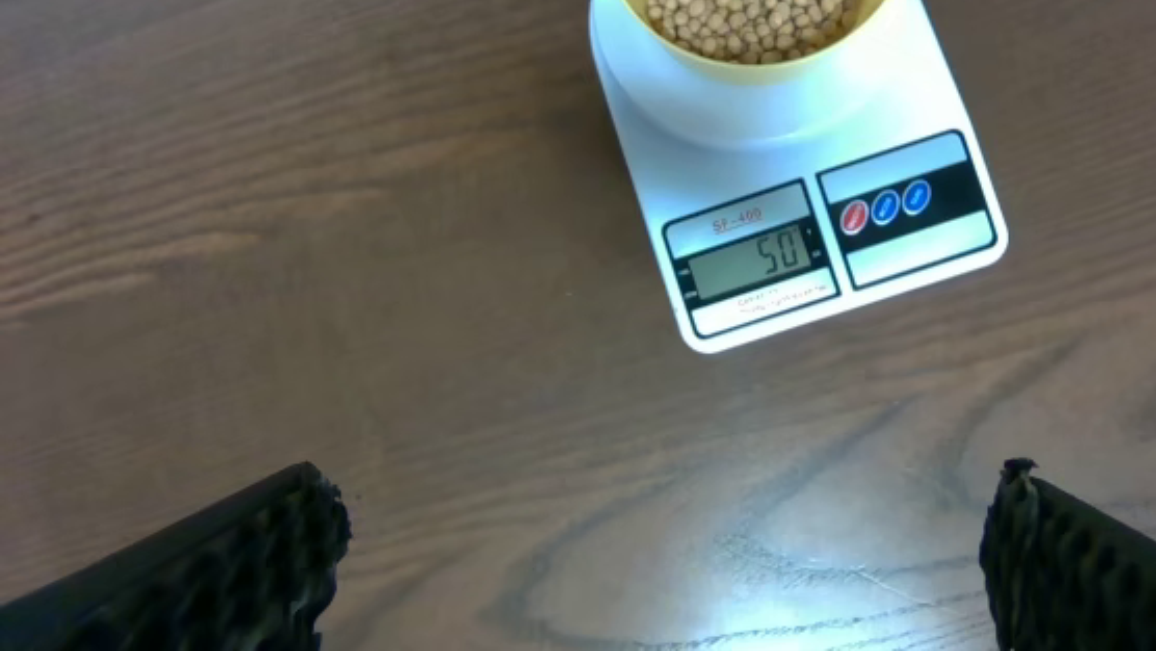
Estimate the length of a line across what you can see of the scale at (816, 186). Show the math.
Physical size ≈ 15.0 cm
Edges: (629, 165), (946, 65)
Apparent size = √((946 - 629)² + (165 - 65)²) = 332 px
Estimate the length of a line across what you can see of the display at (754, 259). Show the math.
Physical size ≈ 5.1 cm
Edges: (694, 280), (802, 244)
Apparent size = √((802 - 694)² + (280 - 244)²) = 114 px
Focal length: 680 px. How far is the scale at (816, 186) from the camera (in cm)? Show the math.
Distance = focal length × physical size / apparent size = 680 × 15.0 / 332 = 30.7 cm
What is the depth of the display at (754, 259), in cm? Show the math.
Distance = focal length × physical size / apparent size = 680 × 5.1 / 114 = 30.4 cm
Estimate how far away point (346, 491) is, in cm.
32.6
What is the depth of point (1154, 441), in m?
0.295
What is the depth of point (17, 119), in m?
0.374
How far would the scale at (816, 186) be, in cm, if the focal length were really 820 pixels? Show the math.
Distance = focal length × physical size / apparent size = 820 × 15.0 / 332 = 37.0 cm
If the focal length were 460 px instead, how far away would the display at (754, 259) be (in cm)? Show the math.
Distance = focal length × physical size / apparent size = 460 × 5.1 / 114 = 20.6 cm
